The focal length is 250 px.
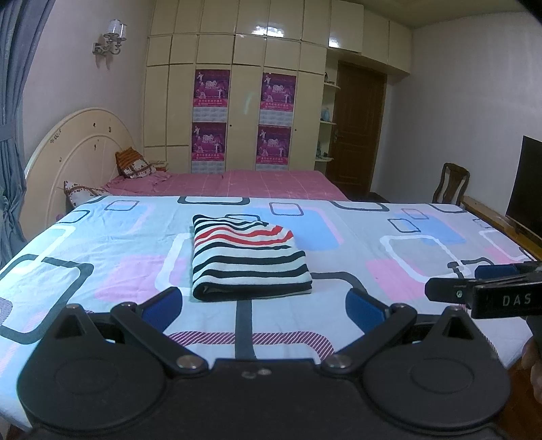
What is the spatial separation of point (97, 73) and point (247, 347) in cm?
199.3

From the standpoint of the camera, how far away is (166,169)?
2.555 meters

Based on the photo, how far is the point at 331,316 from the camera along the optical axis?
383mm

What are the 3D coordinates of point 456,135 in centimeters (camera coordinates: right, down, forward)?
(205.2, -103.0, 200.9)

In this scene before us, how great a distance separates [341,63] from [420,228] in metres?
3.056

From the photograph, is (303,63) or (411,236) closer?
(411,236)

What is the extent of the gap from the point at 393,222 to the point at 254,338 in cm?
69.3

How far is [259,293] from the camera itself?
16.31 inches

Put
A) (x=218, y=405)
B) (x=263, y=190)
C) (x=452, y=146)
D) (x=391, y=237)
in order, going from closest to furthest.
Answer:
1. (x=218, y=405)
2. (x=391, y=237)
3. (x=263, y=190)
4. (x=452, y=146)

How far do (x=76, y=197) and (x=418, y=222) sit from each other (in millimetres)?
1640

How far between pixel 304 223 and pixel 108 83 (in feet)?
6.279

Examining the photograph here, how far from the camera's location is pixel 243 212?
2.555 feet

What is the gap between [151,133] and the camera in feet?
8.085

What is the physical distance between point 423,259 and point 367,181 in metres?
3.377

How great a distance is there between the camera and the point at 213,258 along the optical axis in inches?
17.05

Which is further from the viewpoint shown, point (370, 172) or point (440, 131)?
point (370, 172)

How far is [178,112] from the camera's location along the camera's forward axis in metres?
2.433

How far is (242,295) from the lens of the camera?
40.9 centimetres

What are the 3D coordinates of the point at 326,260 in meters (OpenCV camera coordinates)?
(0.133, 0.068, 0.553)

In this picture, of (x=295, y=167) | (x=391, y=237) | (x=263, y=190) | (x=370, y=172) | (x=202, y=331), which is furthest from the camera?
(x=370, y=172)

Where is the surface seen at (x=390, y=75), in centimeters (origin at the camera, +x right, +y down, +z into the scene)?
(185.4, -233.1, 290.0)

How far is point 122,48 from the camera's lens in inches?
57.79

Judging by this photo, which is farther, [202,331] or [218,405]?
[202,331]
